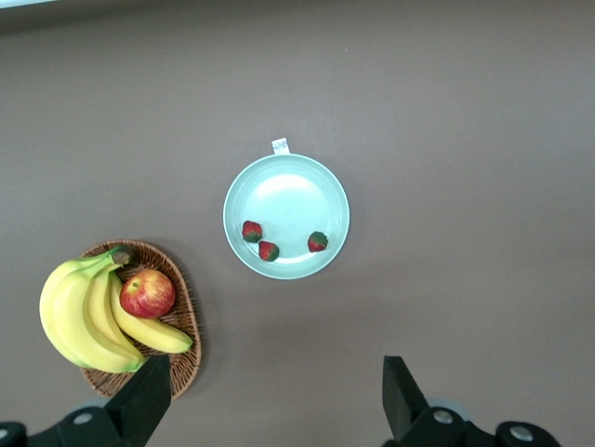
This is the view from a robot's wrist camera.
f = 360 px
how far pixel (521, 315) from pixel (217, 37)
Use centimeters. Number only.
67.2
Estimate how far from the lens the brown wicker basket is. Use centimeters. Number only.
59.0
Point to the pale mint-green plate, then give the depth in centimeters.
(288, 186), 57.8 cm
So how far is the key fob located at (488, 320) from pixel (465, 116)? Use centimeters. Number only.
Not in the image
Where in the image do you see the red apple, and how far from the camera (in centimeters)?
(147, 292), 52.5 cm
